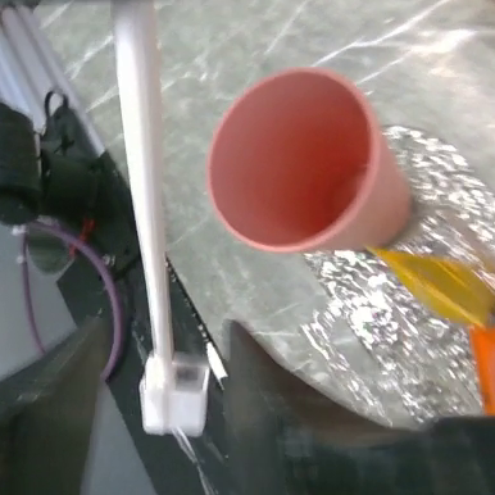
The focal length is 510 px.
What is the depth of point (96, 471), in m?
0.47
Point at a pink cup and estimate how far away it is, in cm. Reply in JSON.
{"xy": [307, 178], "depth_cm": 32.5}
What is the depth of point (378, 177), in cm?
21.9
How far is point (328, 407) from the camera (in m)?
0.08
